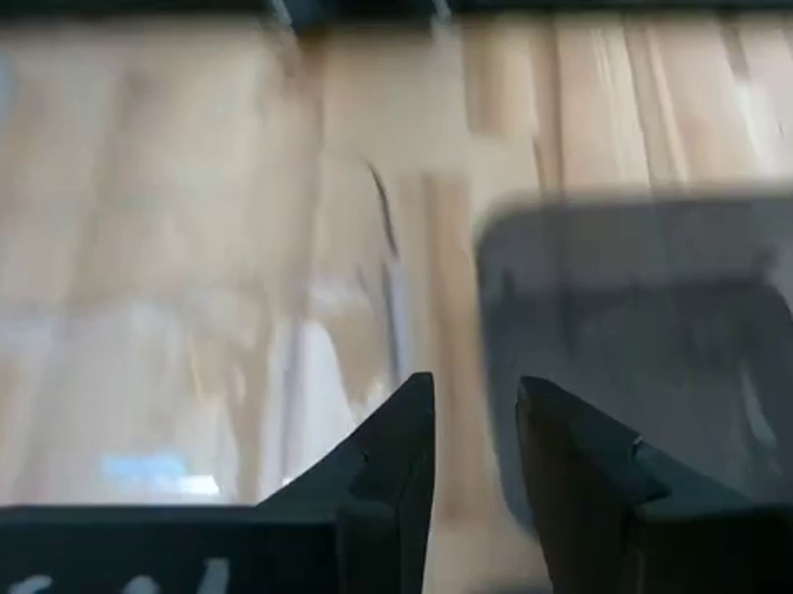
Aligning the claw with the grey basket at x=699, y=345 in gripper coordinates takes 0.133m to the right and 0.067m down.
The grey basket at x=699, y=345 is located 0.221m from the end effector's fingertips.
